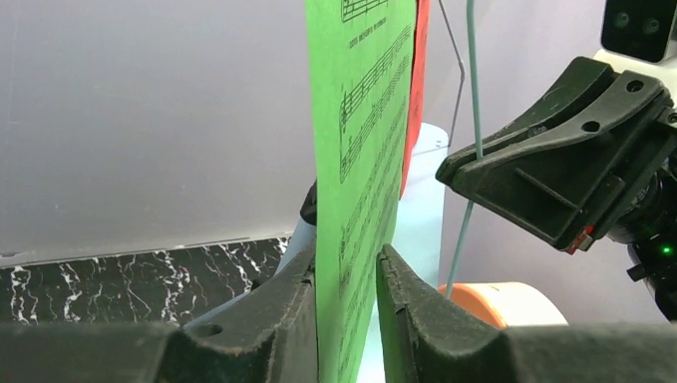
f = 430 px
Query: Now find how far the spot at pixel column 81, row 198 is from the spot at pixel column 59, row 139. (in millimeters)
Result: 112
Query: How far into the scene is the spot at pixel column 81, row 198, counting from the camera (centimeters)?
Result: 69.5
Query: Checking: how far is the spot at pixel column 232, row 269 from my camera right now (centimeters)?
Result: 84.9
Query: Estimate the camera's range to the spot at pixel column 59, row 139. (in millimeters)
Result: 626
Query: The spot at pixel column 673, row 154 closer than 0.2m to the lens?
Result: No
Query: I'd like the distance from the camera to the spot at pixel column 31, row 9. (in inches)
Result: 20.6
